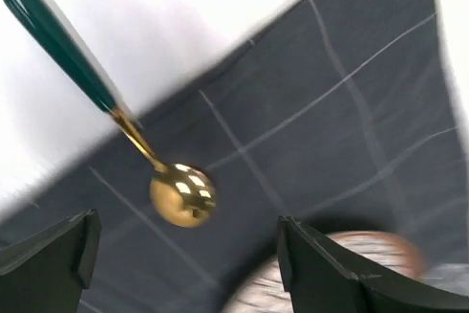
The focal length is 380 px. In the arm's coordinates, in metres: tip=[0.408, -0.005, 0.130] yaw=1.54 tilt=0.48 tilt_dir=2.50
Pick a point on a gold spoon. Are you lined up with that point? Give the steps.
Gold spoon: at (182, 192)
Where the gripper would land: (143, 129)
Error right in the picture ≈ 0.023 m
Error up in the picture ≈ -0.046 m
Picture right, in the arm's axes = (cos(yaw), sin(yaw)) = (cos(1.54), sin(1.54)) = (0.031, 1.000)
Picture up, in the arm's axes = (-sin(yaw), cos(yaw)) = (-1.000, 0.031)
Move = error right × picture right + error up × picture up = 0.023 × (0.031, 1.000) + (-0.046) × (-1.000, 0.031) = (0.047, 0.022) m
New position = tip + move = (0.408, -0.005) + (0.047, 0.022) = (0.455, 0.017) m
Distance to move = √(0.047² + 0.022²) = 0.052 m
Lined up (within 0.02 m)? 0.052 ≥ 0.02, so no
